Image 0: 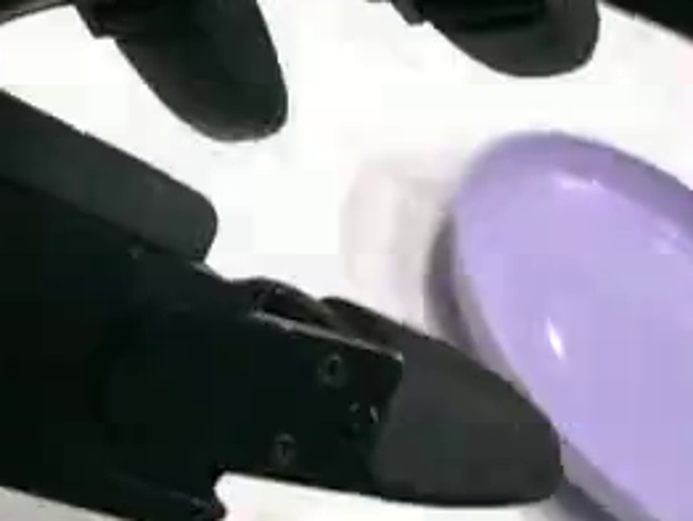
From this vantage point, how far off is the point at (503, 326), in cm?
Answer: 35.8 centimetres from the camera.
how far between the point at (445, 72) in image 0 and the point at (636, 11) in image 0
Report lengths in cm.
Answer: About 48.4 centimetres.
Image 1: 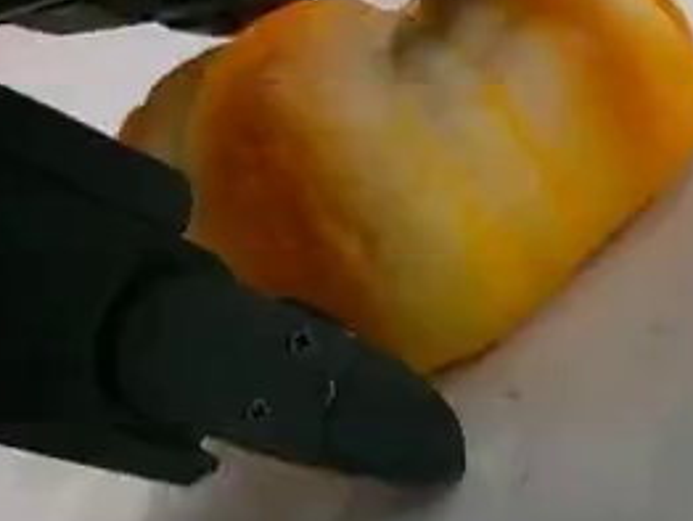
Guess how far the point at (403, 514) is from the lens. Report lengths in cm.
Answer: That's 13.7 centimetres.
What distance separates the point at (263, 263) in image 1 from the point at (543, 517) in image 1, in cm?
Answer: The distance is about 5.0 centimetres.
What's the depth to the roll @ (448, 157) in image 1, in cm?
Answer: Roughly 14.3 centimetres.
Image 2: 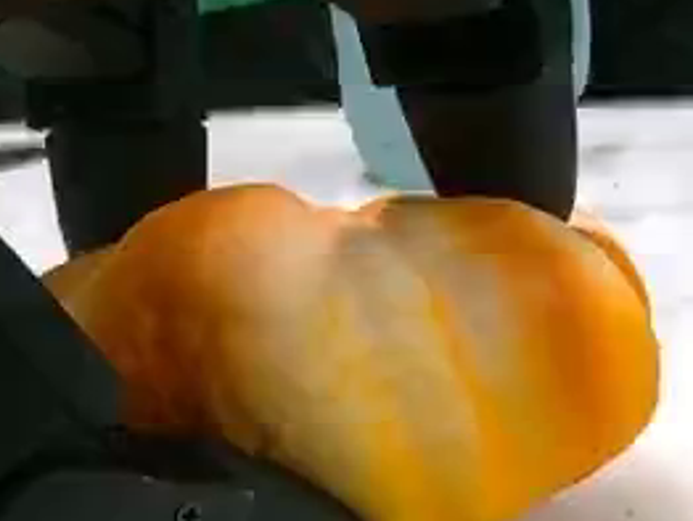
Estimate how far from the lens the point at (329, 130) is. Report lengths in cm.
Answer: About 53.9 centimetres.
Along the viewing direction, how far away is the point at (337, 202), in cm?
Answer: Depth: 41.3 centimetres.
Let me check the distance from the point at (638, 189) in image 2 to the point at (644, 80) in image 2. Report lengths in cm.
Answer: About 39.9 centimetres apart.
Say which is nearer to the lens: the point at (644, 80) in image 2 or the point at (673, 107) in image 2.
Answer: the point at (673, 107) in image 2
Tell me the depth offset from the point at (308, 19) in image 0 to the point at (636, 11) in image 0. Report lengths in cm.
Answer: Something like 44.6 centimetres.
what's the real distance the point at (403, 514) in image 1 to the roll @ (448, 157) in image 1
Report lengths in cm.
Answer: About 4.8 centimetres.
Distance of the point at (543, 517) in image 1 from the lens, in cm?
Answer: Roughly 12.6 centimetres from the viewpoint.
